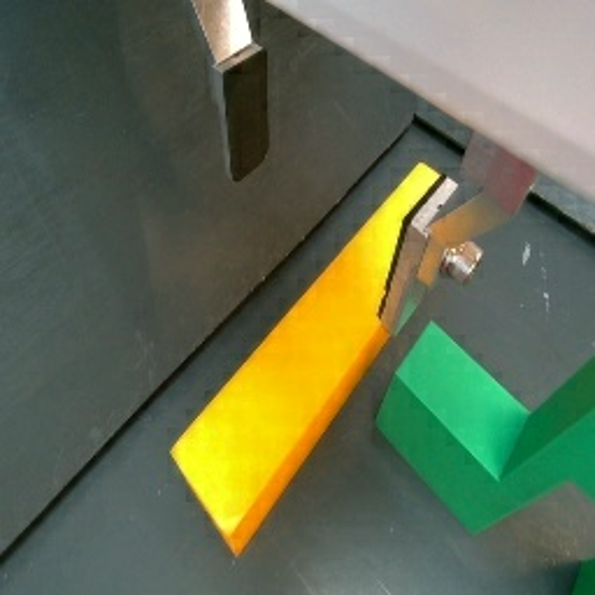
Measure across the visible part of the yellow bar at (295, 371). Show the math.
Physical size ≈ 19.6 cm
Edge pixels: (204, 504), (432, 173)
Apparent size = √((432 - 204)² + (504 - 173)²) = 402 px
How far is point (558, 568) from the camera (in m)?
0.17
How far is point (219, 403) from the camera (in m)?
0.16
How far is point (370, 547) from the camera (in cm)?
16.9
